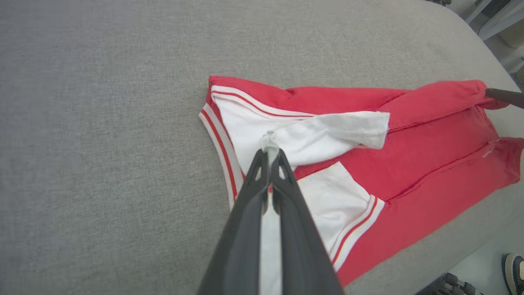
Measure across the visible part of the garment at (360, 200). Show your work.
Actual size ≈ 20.3 cm
Edges: (359, 274), (362, 88)
Size in the image = sqrt((362 - 359)^2 + (274 - 88)^2) = 186 px
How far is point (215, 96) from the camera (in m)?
0.174
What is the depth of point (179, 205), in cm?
16.5
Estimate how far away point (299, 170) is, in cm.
18.9
